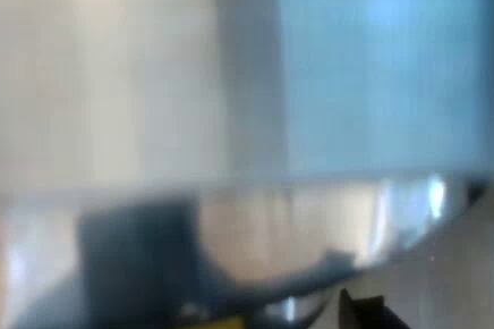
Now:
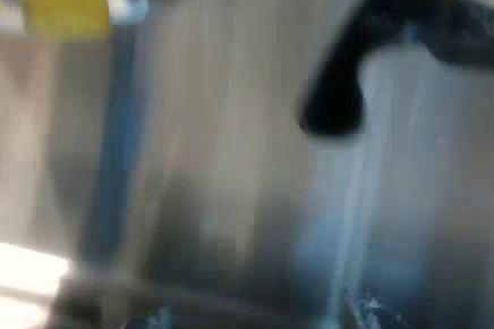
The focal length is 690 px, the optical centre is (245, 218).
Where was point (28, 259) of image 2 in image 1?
out of view
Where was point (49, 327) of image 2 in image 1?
out of view
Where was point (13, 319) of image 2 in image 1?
out of view
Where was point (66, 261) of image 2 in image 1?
out of view
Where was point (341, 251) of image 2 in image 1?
out of view
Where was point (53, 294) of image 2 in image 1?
out of view
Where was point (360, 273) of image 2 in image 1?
out of view
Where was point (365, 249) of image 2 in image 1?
out of view
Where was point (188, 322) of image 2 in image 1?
out of view
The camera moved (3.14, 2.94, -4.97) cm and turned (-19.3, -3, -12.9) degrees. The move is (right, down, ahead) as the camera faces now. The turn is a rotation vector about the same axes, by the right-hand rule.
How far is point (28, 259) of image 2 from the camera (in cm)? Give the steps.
Same point in image 1: out of view, so can't triangulate
Depth: about 26.8 cm
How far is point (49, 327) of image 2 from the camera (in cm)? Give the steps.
Same point in image 1: out of view, so can't triangulate
Depth: about 24.3 cm
